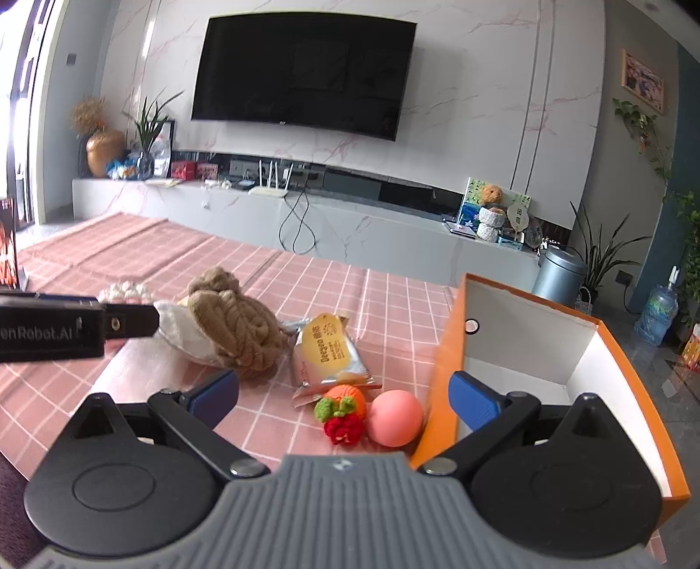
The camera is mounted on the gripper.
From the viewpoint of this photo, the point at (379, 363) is 0.39 m away.
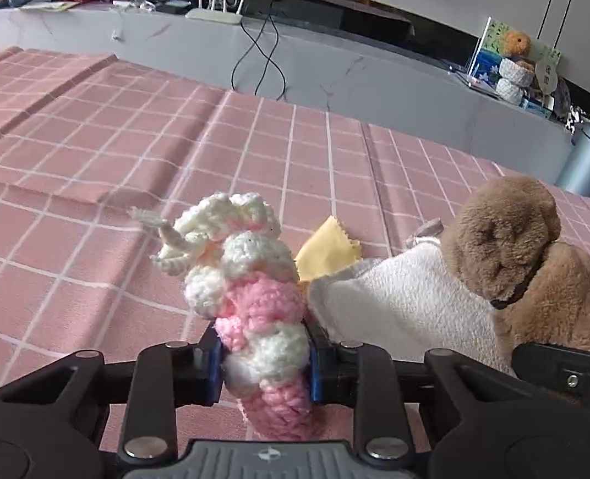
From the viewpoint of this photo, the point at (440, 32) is 1.45 m away.
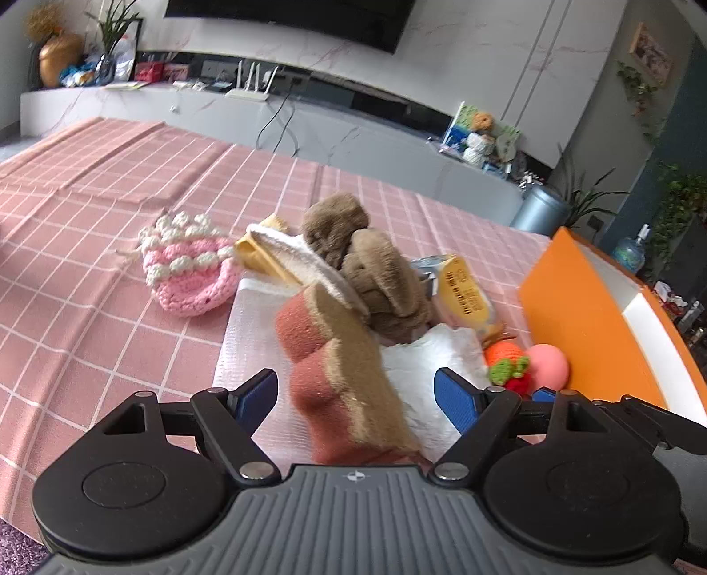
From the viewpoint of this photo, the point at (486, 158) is 1.58 m away.
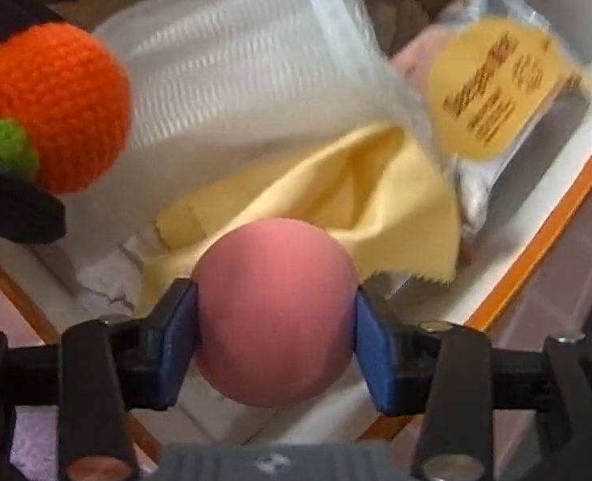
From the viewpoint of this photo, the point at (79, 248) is 0.25 m away.
